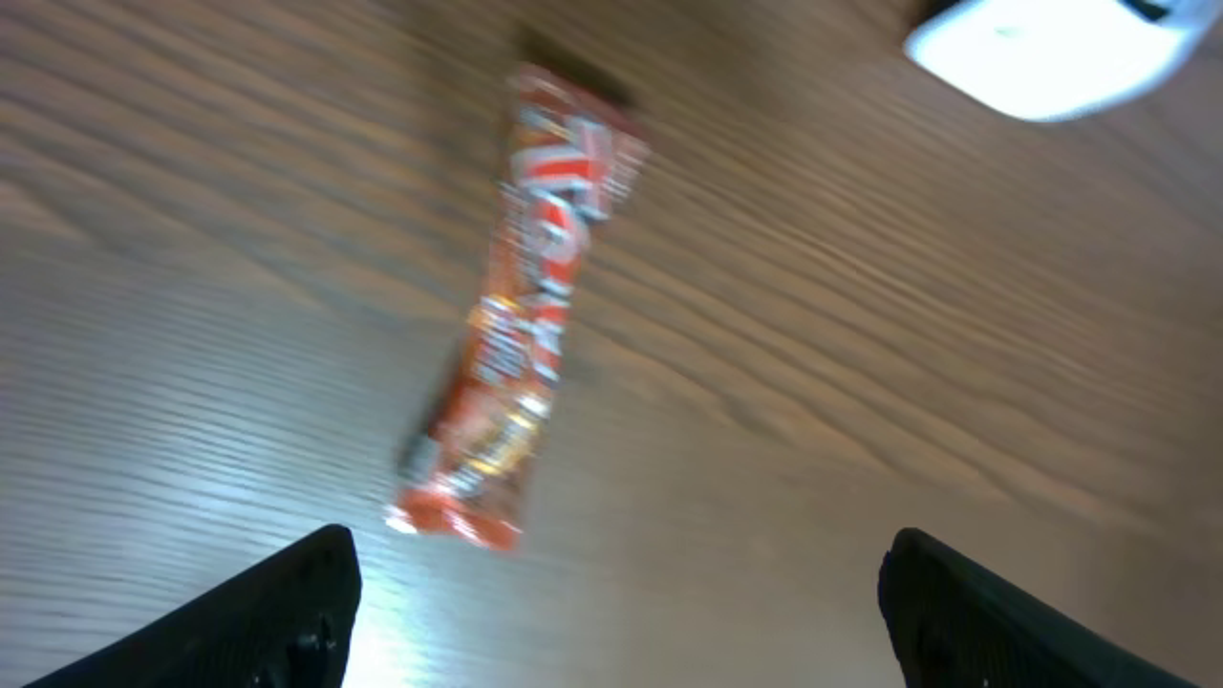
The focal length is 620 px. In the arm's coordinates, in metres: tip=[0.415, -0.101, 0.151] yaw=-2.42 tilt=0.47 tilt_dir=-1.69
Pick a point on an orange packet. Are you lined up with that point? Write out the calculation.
Orange packet: at (576, 153)
Where the gripper would land: (478, 384)
Error right in the picture ≈ 0.032 m
Error up in the picture ≈ 0.080 m
Picture right, in the arm's axes = (cos(yaw), sin(yaw)) = (cos(-2.42), sin(-2.42)) = (-0.751, -0.661)
Picture up, in the arm's axes = (-sin(yaw), cos(yaw)) = (0.661, -0.751)
Move = error right * picture right + error up * picture up = 0.032 * (-0.751, -0.661) + 0.080 * (0.661, -0.751) = (0.029, -0.081) m
Target = tip + move = (0.415, -0.101) + (0.029, -0.081) = (0.444, -0.182) m
Distance to move = sqrt(0.029^2 + (-0.081)^2) = 0.086 m
Lined up (within 0.02 m)? 0.086 >= 0.02, so no
